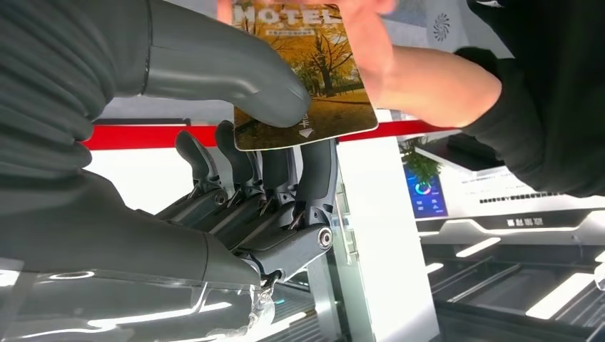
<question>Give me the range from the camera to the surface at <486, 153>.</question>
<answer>~0.830 m</answer>
